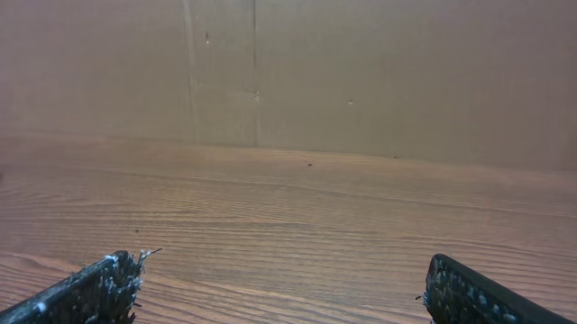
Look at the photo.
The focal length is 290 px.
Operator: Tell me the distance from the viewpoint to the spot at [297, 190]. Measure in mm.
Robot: Approximately 490 mm
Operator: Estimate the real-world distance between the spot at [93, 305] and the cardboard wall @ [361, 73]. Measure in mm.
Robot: Approximately 561 mm
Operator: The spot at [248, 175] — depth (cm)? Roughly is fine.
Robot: Approximately 54 cm
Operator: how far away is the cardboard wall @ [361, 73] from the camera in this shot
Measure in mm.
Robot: Approximately 557 mm
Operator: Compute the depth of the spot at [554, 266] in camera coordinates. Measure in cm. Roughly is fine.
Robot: Approximately 34 cm
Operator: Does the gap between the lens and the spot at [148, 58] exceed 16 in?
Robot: Yes
